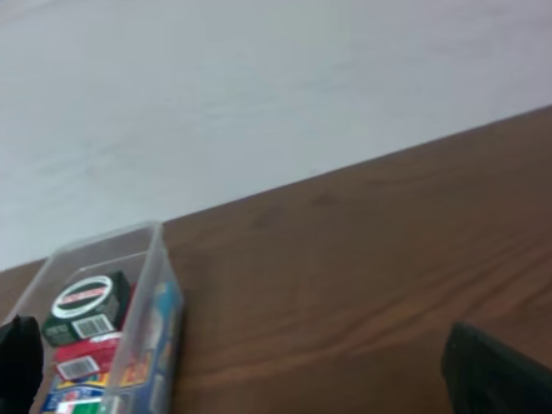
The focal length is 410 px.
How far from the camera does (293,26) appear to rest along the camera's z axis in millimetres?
542

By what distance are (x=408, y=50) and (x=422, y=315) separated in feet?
1.253

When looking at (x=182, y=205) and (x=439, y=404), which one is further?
(x=182, y=205)

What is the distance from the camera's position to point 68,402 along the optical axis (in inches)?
11.45

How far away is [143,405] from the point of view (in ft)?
0.989

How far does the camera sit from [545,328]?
0.327 m

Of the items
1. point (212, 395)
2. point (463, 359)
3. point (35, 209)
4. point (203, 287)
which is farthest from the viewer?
point (35, 209)

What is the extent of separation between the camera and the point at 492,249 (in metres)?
0.415

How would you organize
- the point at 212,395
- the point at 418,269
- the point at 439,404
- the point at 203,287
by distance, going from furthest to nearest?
the point at 203,287, the point at 418,269, the point at 212,395, the point at 439,404

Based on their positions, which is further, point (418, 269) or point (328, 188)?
point (328, 188)

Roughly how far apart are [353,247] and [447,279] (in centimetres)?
10.9

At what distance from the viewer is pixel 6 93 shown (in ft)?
1.732

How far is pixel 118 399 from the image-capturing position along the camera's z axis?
0.268 m

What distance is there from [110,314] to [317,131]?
0.398 m

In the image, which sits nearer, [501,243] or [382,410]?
[382,410]

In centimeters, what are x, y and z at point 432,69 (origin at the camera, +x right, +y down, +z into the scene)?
(22.1, -19.6, 59.5)

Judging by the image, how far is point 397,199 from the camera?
53.7 centimetres

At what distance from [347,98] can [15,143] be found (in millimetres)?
487

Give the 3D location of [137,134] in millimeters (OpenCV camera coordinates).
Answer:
(-203, -106, 577)

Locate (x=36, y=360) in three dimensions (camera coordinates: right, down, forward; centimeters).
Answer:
(-5.6, 3.6, 9.0)

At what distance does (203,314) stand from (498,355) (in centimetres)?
38.8

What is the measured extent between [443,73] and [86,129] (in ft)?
1.703

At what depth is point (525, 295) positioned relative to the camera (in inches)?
14.10
